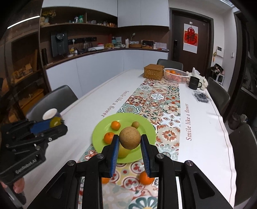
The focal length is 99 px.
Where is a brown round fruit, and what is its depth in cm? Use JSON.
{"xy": [129, 137], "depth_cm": 10.6}
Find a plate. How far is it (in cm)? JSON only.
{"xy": [147, 130], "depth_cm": 34.6}
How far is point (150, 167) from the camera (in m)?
0.068
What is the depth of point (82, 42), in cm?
121.4
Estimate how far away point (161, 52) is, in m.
1.522
